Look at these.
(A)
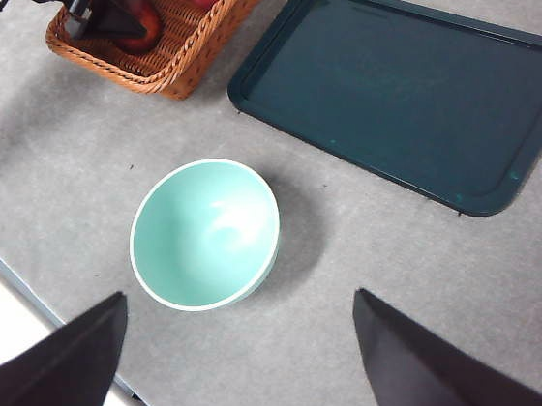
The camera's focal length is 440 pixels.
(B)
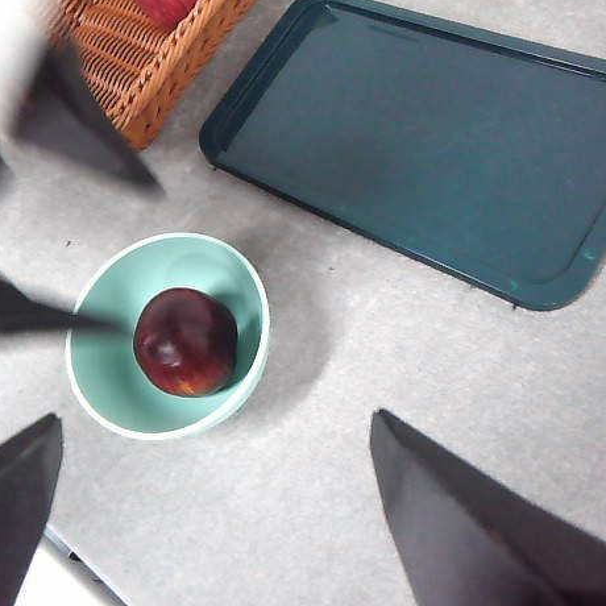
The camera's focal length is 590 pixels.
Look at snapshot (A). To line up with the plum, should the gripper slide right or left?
left
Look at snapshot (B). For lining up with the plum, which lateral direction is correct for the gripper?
left
